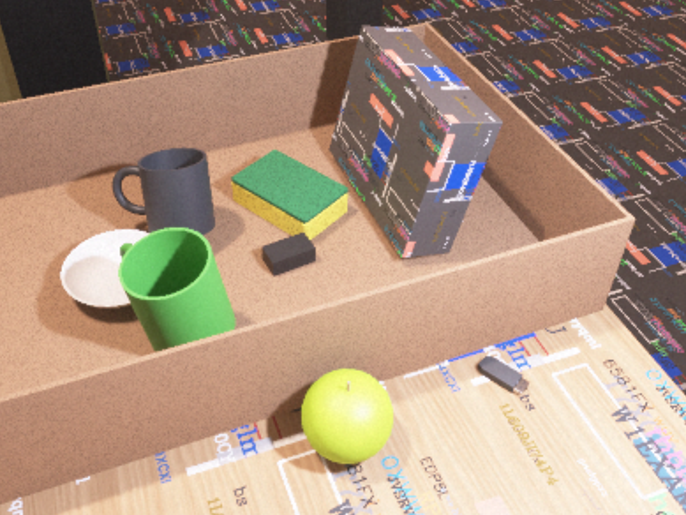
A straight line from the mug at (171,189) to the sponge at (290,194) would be 137 millimeters long.
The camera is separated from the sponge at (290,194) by 831 millimeters.
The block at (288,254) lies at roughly 786 millimeters from the camera.
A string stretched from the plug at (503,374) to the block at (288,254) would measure 242 millimeters.
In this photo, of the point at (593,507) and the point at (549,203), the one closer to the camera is the point at (593,507).
